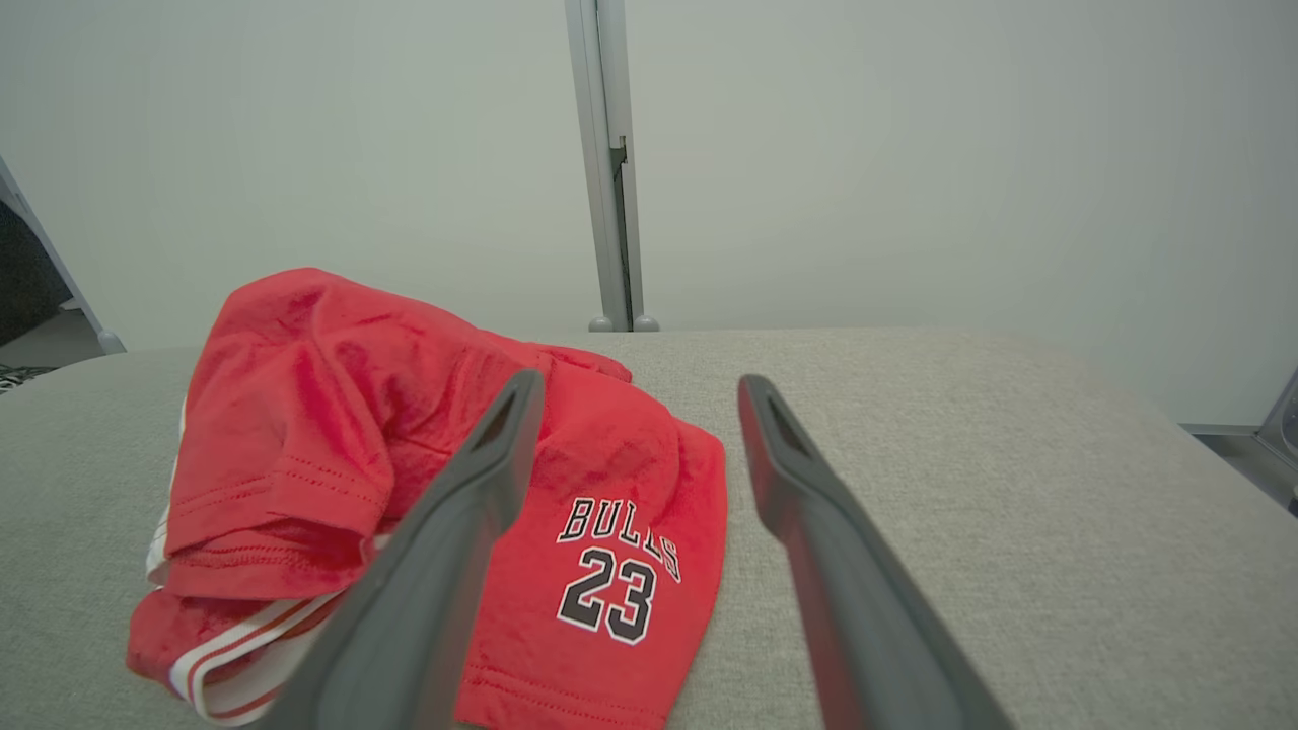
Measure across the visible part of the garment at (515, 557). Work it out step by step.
Actual span ≈ 22.3 cm
Endpoints: (174, 473), (712, 606)
Apparent span = √((712 − 174)² + (606 − 473)²) = 554 px
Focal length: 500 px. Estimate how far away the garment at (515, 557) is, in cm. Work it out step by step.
Distance from the camera = focal length × actual span / apparent span = 500 × 22.3 / 554 = 20.1 cm
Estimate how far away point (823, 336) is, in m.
0.44
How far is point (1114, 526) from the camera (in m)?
0.24
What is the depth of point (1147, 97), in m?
0.54
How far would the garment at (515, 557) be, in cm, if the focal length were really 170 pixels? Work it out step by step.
Distance from the camera = focal length × actual span / apparent span = 170 × 22.3 / 554 = 6.8 cm
